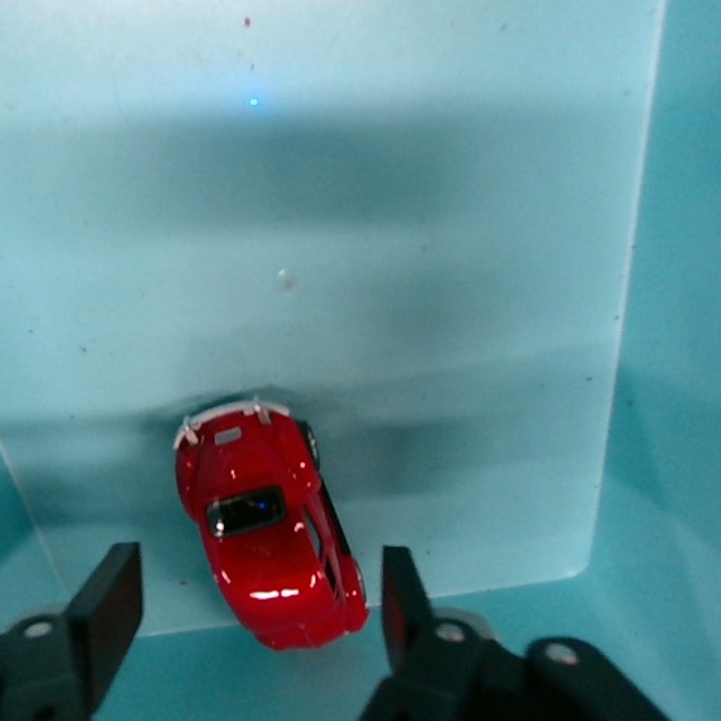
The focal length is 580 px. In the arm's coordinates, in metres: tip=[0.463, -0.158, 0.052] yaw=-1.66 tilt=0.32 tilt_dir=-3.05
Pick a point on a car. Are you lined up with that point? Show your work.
Car: pixel (251, 488)
Where the gripper would land: (265, 530)
Gap right in the picture ≈ -0.003 m
Gap up in the picture ≈ 0.013 m
Picture right, in the arm's axes = (cos(yaw), sin(yaw)) = (cos(-1.66), sin(-1.66)) = (-0.089, -0.996)
Picture up, in the arm's axes = (-sin(yaw), cos(yaw)) = (0.996, -0.089)
Move = gap right · picture right + gap up · picture up = -0.003 · (-0.089, -0.996) + 0.013 · (0.996, -0.089) = (0.013, 0.002) m
Goal = tip + move = (0.463, -0.158) + (0.013, 0.002) = (0.476, -0.156) m
Distance to move = √(0.013² + 0.002²) = 0.013 m
Lined up (within 0.02 m)? 0.013 < 0.02, so yes
